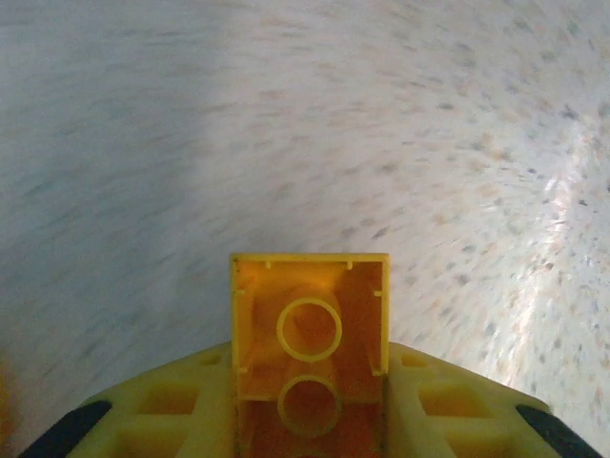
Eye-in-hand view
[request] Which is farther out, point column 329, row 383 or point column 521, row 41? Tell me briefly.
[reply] My answer is point column 521, row 41.
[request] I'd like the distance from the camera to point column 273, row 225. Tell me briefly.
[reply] Roughly 124 mm from the viewpoint.
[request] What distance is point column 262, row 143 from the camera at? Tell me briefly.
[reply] Around 123 mm.
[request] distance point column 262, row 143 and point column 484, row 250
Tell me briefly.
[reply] The distance is about 80 mm.
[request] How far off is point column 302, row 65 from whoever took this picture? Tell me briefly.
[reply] I'd estimate 121 mm.
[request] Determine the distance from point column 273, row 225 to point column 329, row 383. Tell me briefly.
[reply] Around 63 mm, point to point.
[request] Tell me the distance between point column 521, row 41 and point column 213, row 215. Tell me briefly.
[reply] I get 112 mm.
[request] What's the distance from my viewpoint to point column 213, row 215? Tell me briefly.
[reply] Close to 125 mm.
